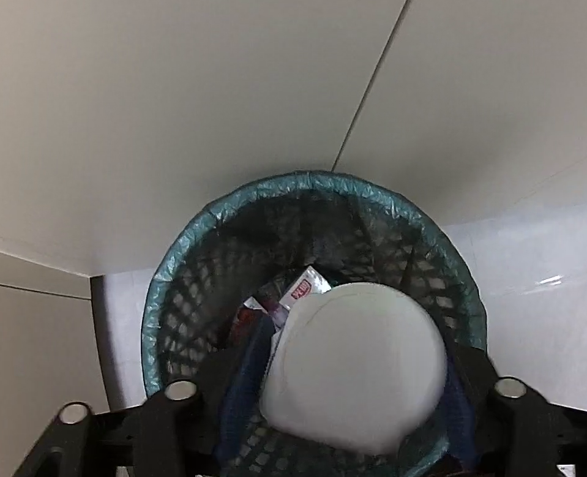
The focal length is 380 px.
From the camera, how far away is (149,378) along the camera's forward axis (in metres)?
0.257

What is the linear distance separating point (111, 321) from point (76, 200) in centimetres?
53.0

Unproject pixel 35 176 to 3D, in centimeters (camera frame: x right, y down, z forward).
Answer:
(-19.8, -4.5, 23.5)

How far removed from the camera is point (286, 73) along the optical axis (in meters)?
0.183

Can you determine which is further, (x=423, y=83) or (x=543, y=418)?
(x=423, y=83)

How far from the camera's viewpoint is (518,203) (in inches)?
22.74

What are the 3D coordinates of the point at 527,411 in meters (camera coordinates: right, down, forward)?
(0.046, 0.036, 0.060)

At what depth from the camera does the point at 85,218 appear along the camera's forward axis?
0.349 metres

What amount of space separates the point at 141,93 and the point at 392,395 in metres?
0.182

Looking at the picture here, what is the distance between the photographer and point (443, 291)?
0.313 metres

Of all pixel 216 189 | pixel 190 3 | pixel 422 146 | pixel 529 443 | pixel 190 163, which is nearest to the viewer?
pixel 529 443

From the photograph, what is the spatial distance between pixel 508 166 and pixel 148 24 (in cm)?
39.3

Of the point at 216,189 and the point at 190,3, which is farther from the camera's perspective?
the point at 216,189

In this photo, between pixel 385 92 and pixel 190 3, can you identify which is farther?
pixel 385 92

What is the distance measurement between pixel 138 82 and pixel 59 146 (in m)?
0.086

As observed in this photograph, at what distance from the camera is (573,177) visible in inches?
17.81

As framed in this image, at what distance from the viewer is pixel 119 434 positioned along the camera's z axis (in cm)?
6.8

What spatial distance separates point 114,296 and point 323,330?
78.9cm

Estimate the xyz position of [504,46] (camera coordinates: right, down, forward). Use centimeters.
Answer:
(11.3, -10.7, 16.4)

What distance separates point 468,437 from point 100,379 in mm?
743

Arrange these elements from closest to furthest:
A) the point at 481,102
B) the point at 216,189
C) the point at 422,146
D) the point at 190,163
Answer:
the point at 481,102 → the point at 190,163 → the point at 422,146 → the point at 216,189

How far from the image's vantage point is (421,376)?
71mm

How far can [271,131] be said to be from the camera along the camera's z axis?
0.245m
